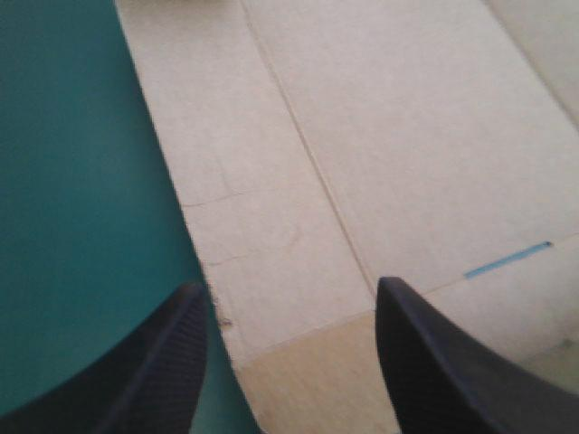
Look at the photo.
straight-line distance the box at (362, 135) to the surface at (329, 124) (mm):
25
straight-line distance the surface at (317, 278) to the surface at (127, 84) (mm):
219
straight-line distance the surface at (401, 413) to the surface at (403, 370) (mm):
12
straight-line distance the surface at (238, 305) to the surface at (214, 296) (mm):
17
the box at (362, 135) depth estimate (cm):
32.6
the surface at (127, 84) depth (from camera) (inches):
14.3
